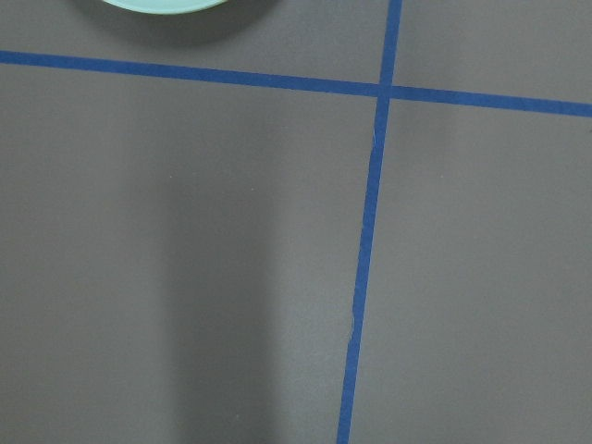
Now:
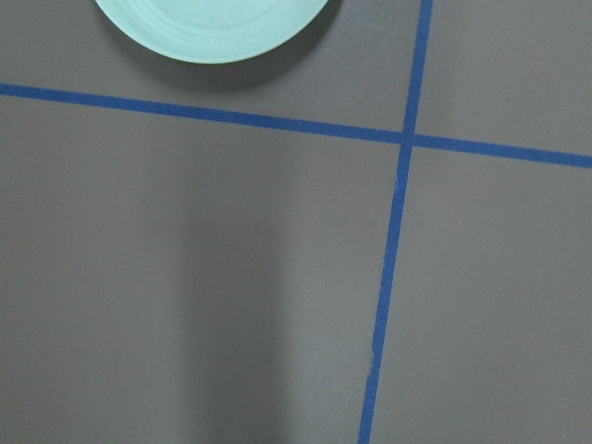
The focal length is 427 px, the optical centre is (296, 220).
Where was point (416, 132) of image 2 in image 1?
[394, 83]
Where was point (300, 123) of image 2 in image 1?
[270, 78]
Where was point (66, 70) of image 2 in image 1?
[17, 29]
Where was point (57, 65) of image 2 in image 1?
[8, 23]
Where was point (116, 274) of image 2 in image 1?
[83, 245]
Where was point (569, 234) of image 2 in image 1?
[557, 187]
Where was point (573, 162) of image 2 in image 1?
[560, 110]
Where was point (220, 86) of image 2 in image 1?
[183, 40]
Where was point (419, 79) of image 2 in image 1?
[396, 25]
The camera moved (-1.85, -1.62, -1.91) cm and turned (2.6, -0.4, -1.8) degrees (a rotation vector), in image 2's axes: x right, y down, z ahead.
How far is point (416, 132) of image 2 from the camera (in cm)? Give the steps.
Same point in image 1: (394, 83)
Lens distortion: small
Corrected for the turn = (394, 83) rotated by (-2.6, 0.4, 1.8) degrees = (400, 107)
Disparity in y = 107 - 132 = -25 px
Pixels from centre = 107 - 220 = -113 px
Depth = (focal length * move down - pixels from centre * move ahead) / disparity = (427 * (-1.62) - (-113) * (-1.91)) / (-25) = (-691.74 - 215.83) / (-25) = -907.57 / (-25) = 36.3 cm
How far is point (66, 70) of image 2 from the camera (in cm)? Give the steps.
Same point in image 1: (17, 29)
Lens distortion: small
Corrected for the turn = (17, 29) rotated by (-2.6, 0.4, 1.8) degrees = (32, 44)
Disparity in x = 32 - 66 = -34 px
Pixels from centre = 32 - 296 = -264 px
Depth = (focal length * move right - pixels from centre * move ahead) / disparity = (427 * (-1.85) - (-264) * (-1.91)) / (-34) = (-789.95 - 504.24) / (-34) = -1294.19 / (-34) = 38.1 cm
